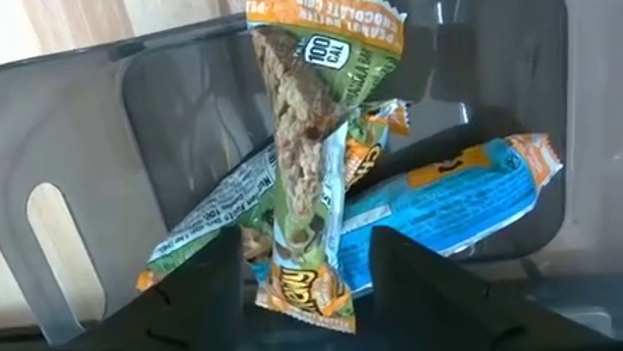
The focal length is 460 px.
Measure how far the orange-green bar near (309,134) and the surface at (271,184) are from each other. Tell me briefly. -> About 5.2 cm, straight-line.
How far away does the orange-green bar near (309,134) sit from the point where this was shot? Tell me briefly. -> Somewhere near 12.4 cm.
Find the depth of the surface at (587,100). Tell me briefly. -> Somewhere near 17.8 cm.
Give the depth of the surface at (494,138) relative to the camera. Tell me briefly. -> The camera is 18.6 cm from the surface at (494,138).
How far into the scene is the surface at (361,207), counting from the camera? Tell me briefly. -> 17.9 cm from the camera.
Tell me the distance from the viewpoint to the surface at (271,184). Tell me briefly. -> 17.2 cm or so.
